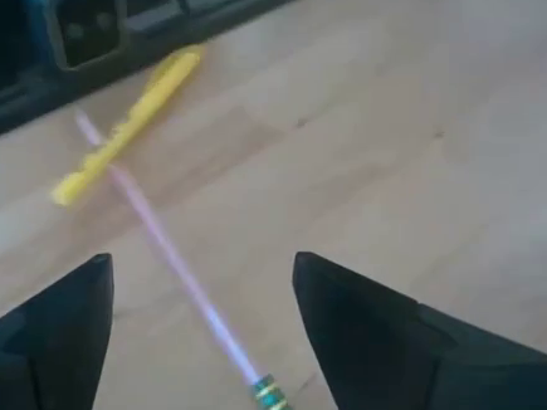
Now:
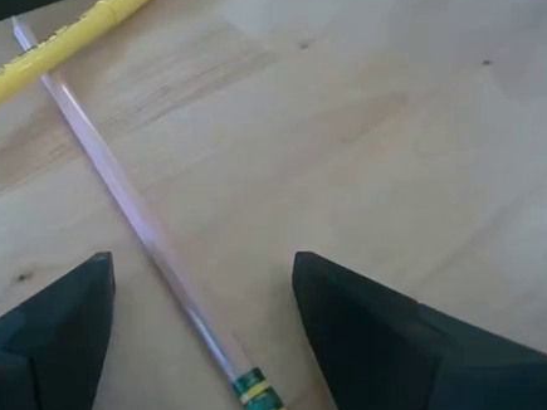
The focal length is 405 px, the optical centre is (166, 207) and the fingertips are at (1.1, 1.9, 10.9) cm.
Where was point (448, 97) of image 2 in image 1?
[410, 166]
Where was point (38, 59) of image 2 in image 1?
[108, 154]
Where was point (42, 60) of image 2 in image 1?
[110, 155]
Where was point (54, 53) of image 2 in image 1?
[117, 147]
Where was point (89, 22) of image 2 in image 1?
[137, 118]
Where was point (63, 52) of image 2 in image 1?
[122, 145]
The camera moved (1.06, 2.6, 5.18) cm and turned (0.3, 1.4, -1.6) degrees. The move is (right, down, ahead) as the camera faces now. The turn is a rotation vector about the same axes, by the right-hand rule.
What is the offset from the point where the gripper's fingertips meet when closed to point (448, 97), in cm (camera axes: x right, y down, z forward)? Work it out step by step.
Match in image 1: (410, 166)
Lens distortion: small
With the camera's turn undone = (410, 166) rotated by (-0.3, -1.4, 1.6) degrees = (398, 175)
Parallax in y = 175 - 97 = 78 px
Pixels from centre = 175 - 207 = -32 px
Depth = (focal length * move down - pixels from centre * move ahead) / parallax = (405 * 2.6 - (-32) * 5.18) / 78 = (1053 - (-165.76)) / 78 = 1218.76 / 78 = 15.6 cm
Right of the camera ~ 11.0 cm
Down from the camera ~ -4.3 cm
From the fingertips = (right, down, depth) - fingertips = (11.0, -4.3, 15.6) - (1.1, 1.9, 10.9) = (9.9, -6.2, 4.7) cm
Would the fingertips close on that exact spot? no
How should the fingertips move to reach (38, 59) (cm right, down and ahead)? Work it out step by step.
Match in image 1: (108, 154)
Lens distortion: small
With the camera's turn undone = (108, 154) rotated by (-0.3, -1.4, 1.6) degrees = (99, 154)
Parallax in y = 154 - 59 = 95 px
Pixels from centre = 154 - 207 = -53 px
Depth = (focal length * move down - pixels from centre * move ahead) / parallax = (405 * 2.6 - (-53) * 5.18) / 95 = (1053 - (-274.54)) / 95 = 1327.54 / 95 = 14.0 cm
Right of the camera = (x - centre x) * depth / focal length = (38 - 166) * 14.0 / 405 = -4.4 cm
Down from the camera = (y - centre y) * depth / focal length = (59 - 207) * 14.0 / 405 = -5.1 cm
From the fingertips = (right, down, depth) - fingertips = (-4.4, -5.1, 14.0) - (1.1, 1.9, 10.9) = (-5.5, -7.0, 3.1) cm
Would the fingertips close on that exact spot? no
